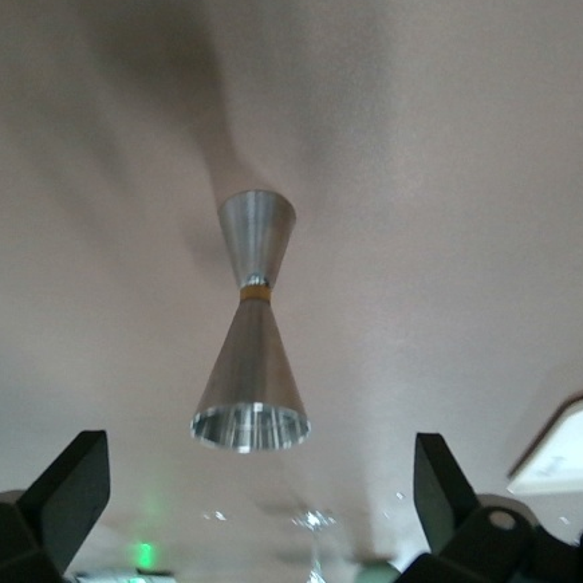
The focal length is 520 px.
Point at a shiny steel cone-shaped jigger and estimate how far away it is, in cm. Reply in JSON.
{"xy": [270, 418], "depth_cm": 21.2}
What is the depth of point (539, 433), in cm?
55.0
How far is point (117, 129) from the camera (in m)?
0.228
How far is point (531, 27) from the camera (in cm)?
19.6
